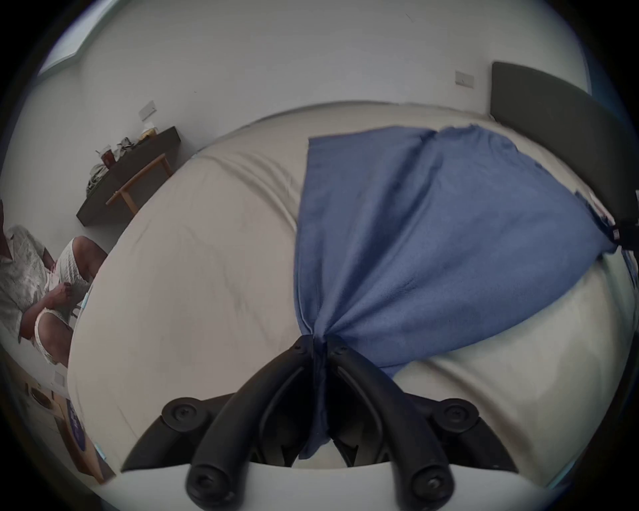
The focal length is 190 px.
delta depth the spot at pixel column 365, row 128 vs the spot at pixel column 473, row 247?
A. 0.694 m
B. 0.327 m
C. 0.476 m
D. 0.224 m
B
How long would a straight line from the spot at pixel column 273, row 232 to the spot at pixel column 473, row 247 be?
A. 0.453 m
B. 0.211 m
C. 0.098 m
B
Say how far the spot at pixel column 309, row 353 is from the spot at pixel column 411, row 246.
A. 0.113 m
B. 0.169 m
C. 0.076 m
A
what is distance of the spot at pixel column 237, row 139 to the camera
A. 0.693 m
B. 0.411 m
A
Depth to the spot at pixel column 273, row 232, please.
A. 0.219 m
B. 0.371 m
A
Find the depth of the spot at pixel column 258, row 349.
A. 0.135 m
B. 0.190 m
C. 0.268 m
A
